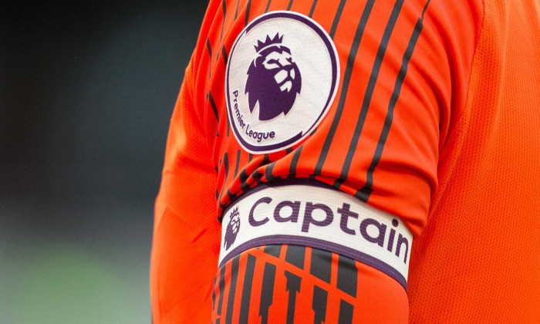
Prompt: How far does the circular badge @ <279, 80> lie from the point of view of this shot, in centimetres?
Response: 43.7

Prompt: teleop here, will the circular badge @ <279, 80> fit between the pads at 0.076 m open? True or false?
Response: true

